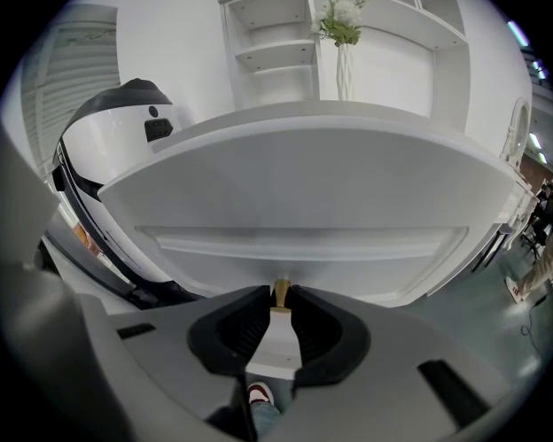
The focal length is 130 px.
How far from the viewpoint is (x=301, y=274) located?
103 millimetres

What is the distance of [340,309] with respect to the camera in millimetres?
63

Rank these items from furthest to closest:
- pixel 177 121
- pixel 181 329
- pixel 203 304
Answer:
pixel 177 121 > pixel 203 304 > pixel 181 329

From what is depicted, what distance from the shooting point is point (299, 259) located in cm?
9.6

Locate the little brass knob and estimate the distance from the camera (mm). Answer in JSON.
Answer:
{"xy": [281, 290], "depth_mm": 103}

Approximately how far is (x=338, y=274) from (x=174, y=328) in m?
0.111

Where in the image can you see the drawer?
(296, 236)

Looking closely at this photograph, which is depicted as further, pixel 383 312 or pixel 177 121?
pixel 177 121

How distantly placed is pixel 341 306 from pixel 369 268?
4.8cm

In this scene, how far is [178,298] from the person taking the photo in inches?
24.53

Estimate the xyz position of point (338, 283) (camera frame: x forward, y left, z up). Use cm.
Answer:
(10.4, -5.4, -5.4)

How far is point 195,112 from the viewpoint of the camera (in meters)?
0.544

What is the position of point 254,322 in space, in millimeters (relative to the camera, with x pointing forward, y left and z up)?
(83, 16, -74)

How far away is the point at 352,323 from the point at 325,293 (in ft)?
0.118

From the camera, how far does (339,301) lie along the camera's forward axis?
0.072 meters

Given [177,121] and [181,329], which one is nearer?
[181,329]

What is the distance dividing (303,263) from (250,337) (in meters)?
0.066

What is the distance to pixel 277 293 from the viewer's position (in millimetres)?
102

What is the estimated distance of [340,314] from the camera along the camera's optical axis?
2.34 inches
